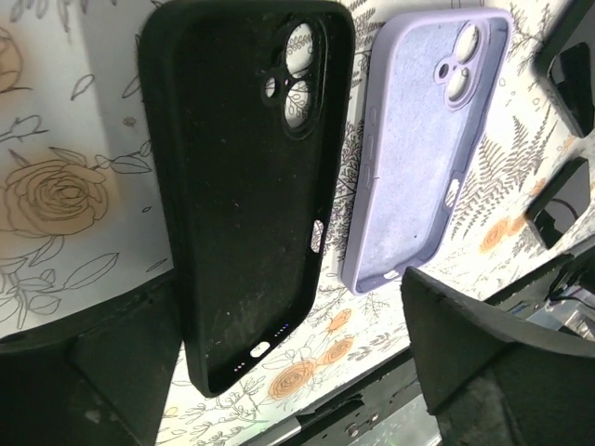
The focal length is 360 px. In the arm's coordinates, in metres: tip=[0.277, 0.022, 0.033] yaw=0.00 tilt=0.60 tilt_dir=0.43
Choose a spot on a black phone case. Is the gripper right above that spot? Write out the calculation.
Black phone case: pixel (246, 180)
Spot straight below the gripper: (276, 253)
Offset right in the picture ≈ -0.013 m
Offset up in the picture ≈ 0.040 m
Picture right, in the arm's axes = (cos(yaw), sin(yaw)) = (cos(0.00), sin(0.00)) = (1.000, 0.000)
Picture up, in the arm's axes = (-sin(yaw), cos(yaw)) = (0.000, 1.000)
Move = offset right · picture right + offset up · picture up = -0.013 · (1.000, 0.000) + 0.040 · (0.000, 1.000) = (-0.013, 0.040) m
Target = tip + move = (0.277, 0.022) + (-0.013, 0.040) = (0.264, 0.062) m
Distance to move = √((-0.013)² + 0.040²) = 0.042 m
Lined up (within 0.02 m)? 0.042 ≥ 0.02, so no
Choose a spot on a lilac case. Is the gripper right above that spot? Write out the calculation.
Lilac case: pixel (422, 130)
Spot straight below the gripper: (276, 253)
Offset right in the picture ≈ 0.087 m
Offset up in the picture ≈ 0.037 m
Picture right, in the arm's axes = (cos(yaw), sin(yaw)) = (cos(0.00), sin(0.00)) = (1.000, 0.000)
Picture up, in the arm's axes = (-sin(yaw), cos(yaw)) = (0.000, 1.000)
Move = offset right · picture right + offset up · picture up = 0.087 · (1.000, 0.000) + 0.037 · (0.000, 1.000) = (0.087, 0.037) m
Target = tip + move = (0.277, 0.022) + (0.087, 0.037) = (0.364, 0.059) m
Distance to move = √(0.087² + 0.037²) = 0.095 m
Lined up (within 0.02 m)? 0.095 ≥ 0.02, so no
